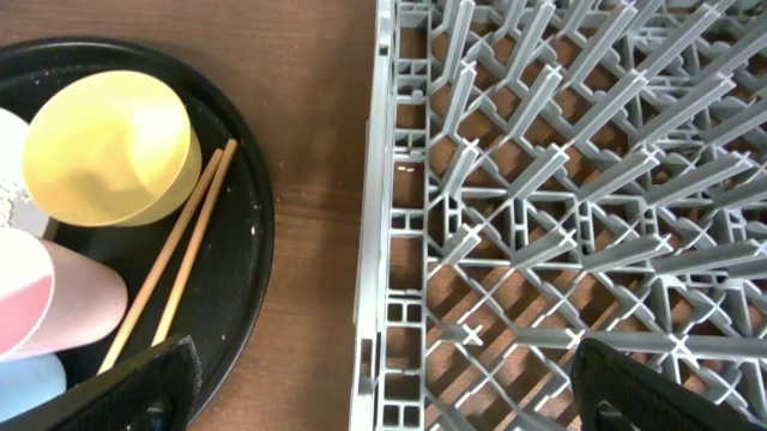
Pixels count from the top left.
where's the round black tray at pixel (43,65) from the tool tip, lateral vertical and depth 30 cm to the left, 5 cm up and 29 cm forward in the gripper frame.
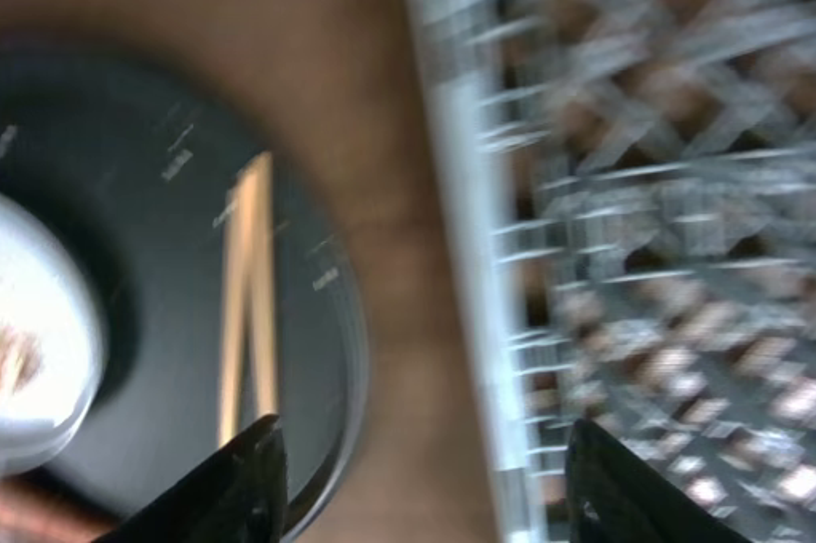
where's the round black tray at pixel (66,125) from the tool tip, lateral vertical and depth 22 cm to the left, 1 cm up and 24 cm forward in the gripper frame.
